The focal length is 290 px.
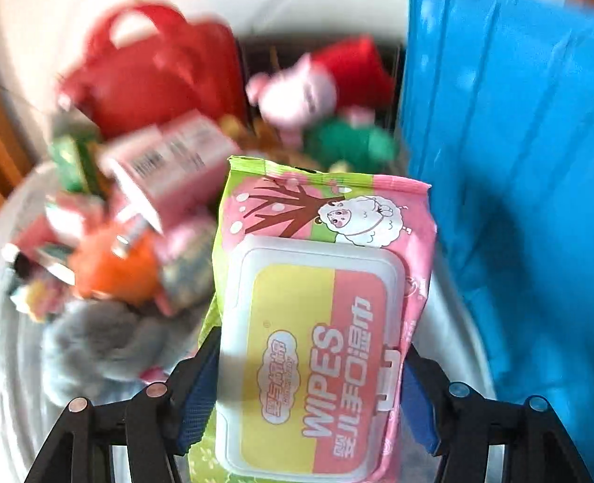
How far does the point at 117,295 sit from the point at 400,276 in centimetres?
25.8

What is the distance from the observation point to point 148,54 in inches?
10.68

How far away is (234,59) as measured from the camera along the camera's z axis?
33.3 cm

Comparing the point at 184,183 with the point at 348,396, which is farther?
the point at 184,183

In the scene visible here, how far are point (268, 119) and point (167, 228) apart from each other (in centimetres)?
16.2

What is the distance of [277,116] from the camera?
29.6 centimetres

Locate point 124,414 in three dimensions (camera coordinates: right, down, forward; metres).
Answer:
(-0.052, 0.050, 0.064)

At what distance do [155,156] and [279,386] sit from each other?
243 mm

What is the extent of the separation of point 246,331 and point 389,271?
2.07 inches

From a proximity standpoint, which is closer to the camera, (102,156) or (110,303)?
(110,303)

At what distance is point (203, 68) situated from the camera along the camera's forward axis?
306mm

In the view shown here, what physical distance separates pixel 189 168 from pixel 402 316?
23.4cm

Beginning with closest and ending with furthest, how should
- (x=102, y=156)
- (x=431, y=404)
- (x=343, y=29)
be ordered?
(x=431, y=404) < (x=102, y=156) < (x=343, y=29)

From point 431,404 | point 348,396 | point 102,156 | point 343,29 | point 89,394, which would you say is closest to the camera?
point 431,404

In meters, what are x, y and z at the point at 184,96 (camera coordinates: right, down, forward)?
(-0.146, -0.186, 0.319)

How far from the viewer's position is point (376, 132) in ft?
1.075

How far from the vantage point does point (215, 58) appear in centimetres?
30.7

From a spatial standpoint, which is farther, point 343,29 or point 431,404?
point 343,29

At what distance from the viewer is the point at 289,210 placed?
10.6 centimetres

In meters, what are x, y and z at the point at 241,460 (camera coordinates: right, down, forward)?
(-0.022, 0.080, 0.083)

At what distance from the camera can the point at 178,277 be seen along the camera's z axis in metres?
0.256

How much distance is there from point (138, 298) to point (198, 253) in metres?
0.081

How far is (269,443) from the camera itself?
8.4 cm
